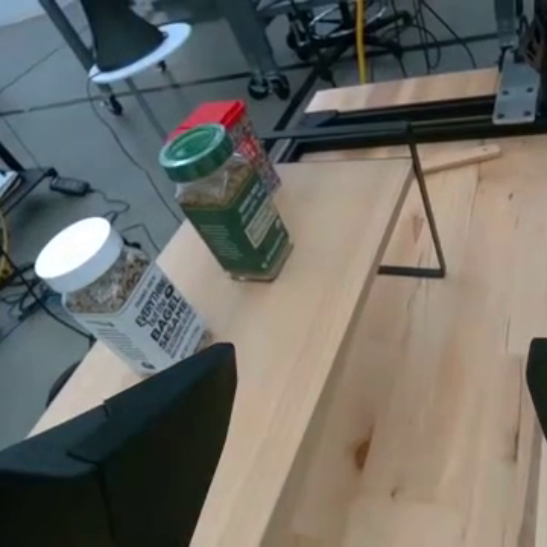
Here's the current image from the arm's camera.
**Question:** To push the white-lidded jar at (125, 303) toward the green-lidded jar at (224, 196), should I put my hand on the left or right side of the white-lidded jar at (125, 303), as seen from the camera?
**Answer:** left

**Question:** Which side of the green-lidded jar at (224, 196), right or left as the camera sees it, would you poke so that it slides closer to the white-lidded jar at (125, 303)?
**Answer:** right

